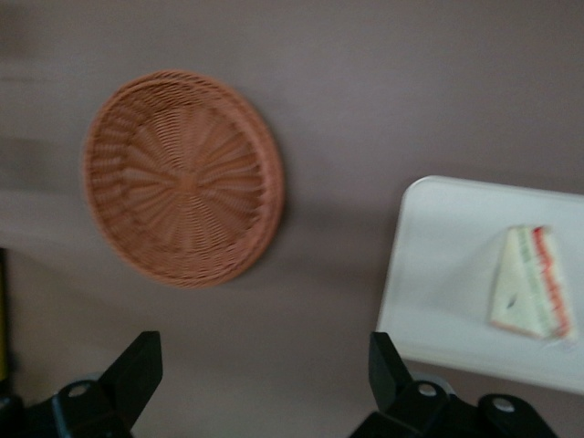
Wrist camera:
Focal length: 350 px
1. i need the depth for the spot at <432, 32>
43.8 cm
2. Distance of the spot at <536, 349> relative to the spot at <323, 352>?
30.0 cm
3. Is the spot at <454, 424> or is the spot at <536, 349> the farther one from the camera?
the spot at <536, 349>
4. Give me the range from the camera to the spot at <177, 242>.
54.1 cm
